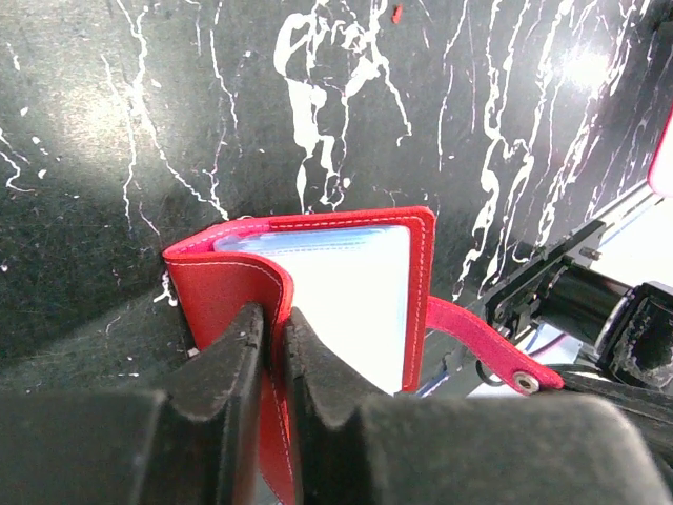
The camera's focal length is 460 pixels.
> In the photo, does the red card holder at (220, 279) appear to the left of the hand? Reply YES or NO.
YES
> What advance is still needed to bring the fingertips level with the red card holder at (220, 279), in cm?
The red card holder at (220, 279) is 0.7 cm ahead.
